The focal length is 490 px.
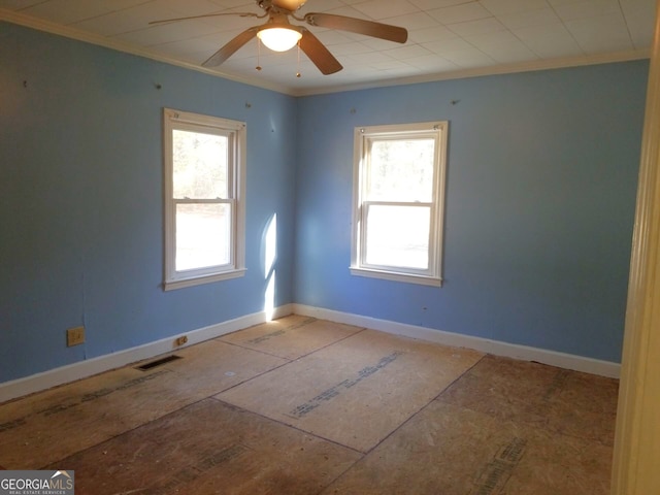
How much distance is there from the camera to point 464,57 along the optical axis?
152 inches

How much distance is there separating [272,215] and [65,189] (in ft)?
7.23

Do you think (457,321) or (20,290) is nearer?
(20,290)

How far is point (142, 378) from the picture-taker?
145 inches

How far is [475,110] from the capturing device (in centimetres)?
434

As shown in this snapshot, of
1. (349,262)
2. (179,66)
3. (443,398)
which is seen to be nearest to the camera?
(443,398)

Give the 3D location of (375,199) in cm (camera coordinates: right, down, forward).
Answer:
(47, -50, 503)

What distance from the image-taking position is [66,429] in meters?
2.89

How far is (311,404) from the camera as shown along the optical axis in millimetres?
3336

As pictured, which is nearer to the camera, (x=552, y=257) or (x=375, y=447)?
(x=375, y=447)

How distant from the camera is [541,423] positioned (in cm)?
314

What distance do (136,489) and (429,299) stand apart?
3.12 metres

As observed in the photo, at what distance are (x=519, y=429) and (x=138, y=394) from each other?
2.55m

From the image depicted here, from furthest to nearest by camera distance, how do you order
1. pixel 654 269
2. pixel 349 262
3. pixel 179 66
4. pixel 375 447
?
1. pixel 349 262
2. pixel 179 66
3. pixel 375 447
4. pixel 654 269

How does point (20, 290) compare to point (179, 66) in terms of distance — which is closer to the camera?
point (20, 290)

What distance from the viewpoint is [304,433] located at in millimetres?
2947

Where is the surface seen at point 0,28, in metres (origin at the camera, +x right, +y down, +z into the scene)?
(-2.05, -1.37, 3.04)

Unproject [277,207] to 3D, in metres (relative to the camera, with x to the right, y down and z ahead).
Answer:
(-0.57, -0.43, 5.31)

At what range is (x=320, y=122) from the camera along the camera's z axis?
5266 millimetres

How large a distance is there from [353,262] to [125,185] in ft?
7.84

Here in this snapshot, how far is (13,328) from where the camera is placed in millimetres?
3250

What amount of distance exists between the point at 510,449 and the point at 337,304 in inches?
108

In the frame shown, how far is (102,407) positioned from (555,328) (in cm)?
353
